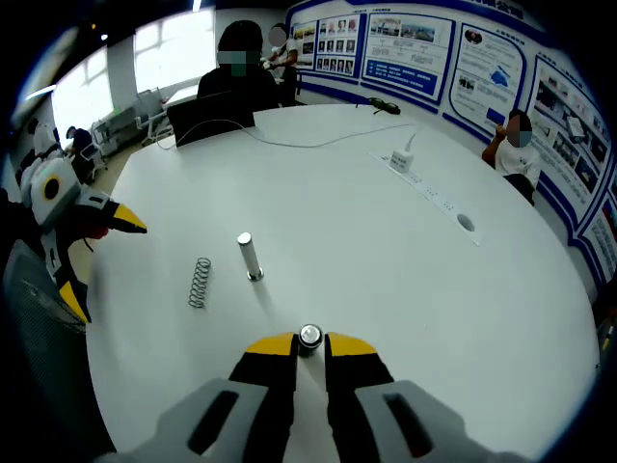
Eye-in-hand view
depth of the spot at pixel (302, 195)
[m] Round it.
~0.29m
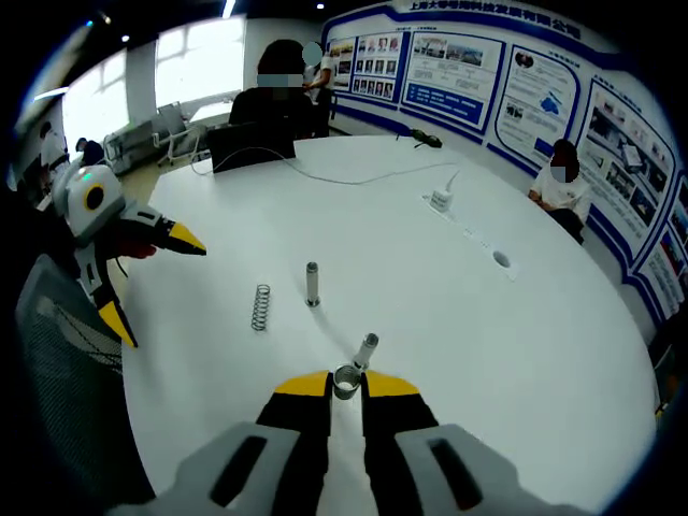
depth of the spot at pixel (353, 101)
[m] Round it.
~2.90m
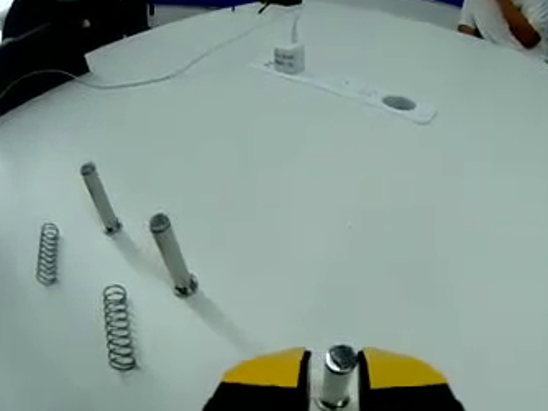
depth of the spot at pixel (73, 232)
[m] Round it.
~0.25m
